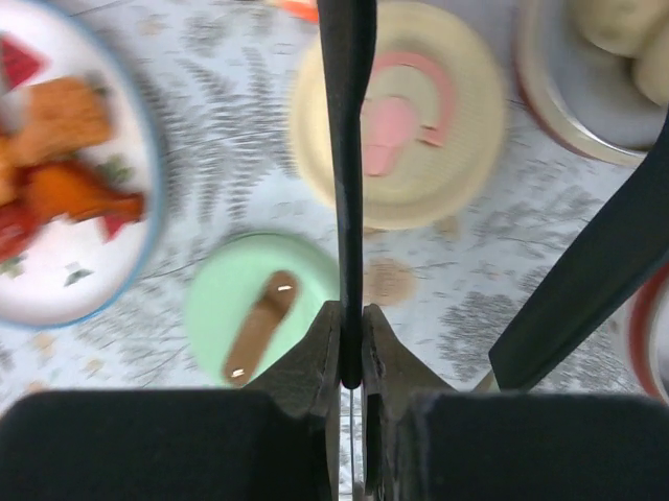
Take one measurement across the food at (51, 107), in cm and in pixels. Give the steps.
Actual size ≈ 4.2 cm
Edges: (44, 83), (66, 153)
Apparent size = √((66 − 44)² + (153 − 83)²) = 73 px
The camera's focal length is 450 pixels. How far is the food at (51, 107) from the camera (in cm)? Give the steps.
Depth = focal length × actual size / apparent size = 450 × 4.2 / 73 = 25.9 cm
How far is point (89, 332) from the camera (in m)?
0.318
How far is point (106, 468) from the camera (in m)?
0.030
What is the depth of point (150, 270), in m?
0.299
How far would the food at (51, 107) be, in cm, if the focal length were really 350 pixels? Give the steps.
Depth = focal length × actual size / apparent size = 350 × 4.2 / 73 = 20.1 cm
